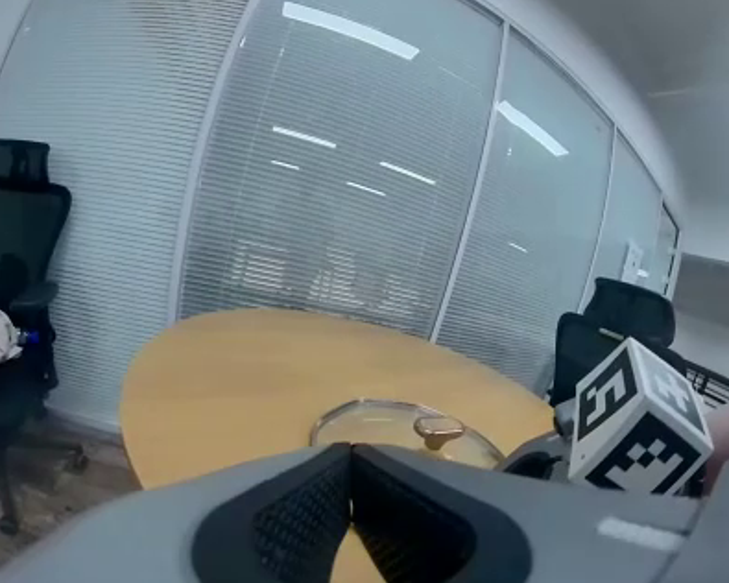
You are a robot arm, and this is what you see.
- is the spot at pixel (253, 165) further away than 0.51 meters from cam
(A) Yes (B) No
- A
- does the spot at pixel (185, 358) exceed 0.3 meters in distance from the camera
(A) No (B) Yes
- B
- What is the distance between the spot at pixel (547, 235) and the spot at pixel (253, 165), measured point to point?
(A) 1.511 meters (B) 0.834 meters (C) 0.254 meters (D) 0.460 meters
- A
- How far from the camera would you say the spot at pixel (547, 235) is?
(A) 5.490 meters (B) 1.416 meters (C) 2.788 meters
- B
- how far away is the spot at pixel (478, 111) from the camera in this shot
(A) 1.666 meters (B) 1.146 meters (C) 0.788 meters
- B
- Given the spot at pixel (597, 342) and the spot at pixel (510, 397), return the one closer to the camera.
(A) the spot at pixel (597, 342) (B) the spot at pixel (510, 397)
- B
